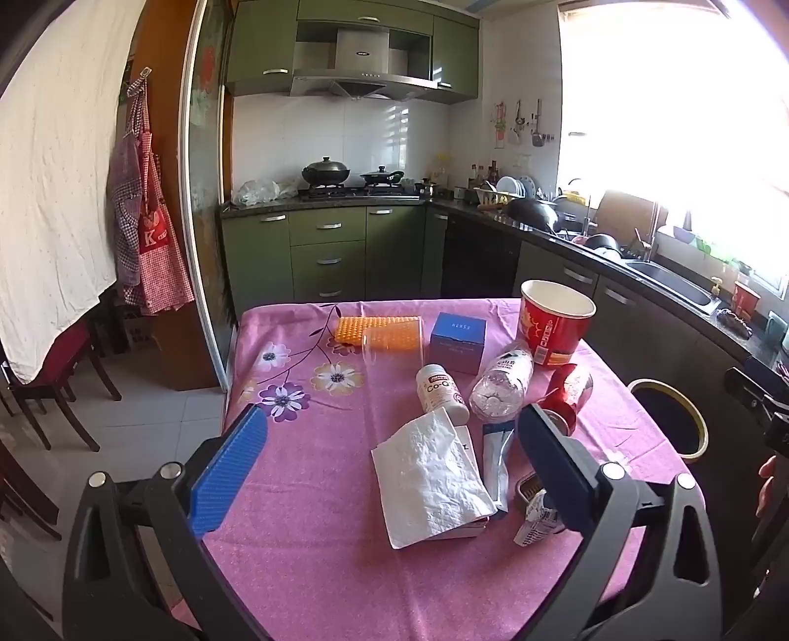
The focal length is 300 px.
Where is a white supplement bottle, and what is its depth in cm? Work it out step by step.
Location: (442, 392)
Opposite edges: (422, 407), (458, 389)
Apparent size = sqrt((458 - 422)**2 + (407 - 389)**2) = 40 px
True size ~ 4.6 cm
Distance = focal length * true size / apparent size = 300 * 4.6 / 40 = 34.5 cm
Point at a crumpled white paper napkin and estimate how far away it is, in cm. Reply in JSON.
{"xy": [429, 474], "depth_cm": 24.3}
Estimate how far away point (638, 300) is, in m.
0.69
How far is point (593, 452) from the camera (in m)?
0.29
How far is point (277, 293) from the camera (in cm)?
182.0
